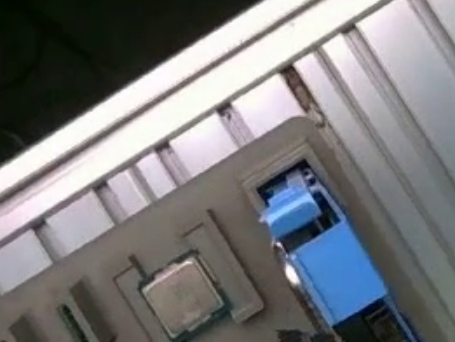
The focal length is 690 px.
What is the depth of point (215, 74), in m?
0.377
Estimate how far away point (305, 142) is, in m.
0.367
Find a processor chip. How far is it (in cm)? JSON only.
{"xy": [182, 297], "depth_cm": 35.2}
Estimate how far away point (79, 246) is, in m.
0.373
